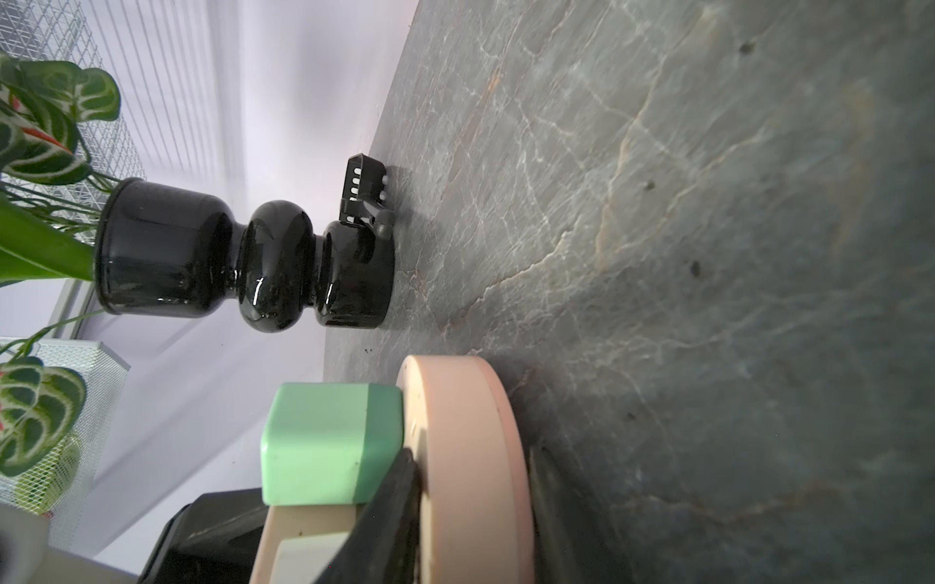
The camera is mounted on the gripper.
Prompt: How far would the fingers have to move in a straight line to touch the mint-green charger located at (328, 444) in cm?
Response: 4.4

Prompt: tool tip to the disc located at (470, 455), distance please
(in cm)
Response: 2.2

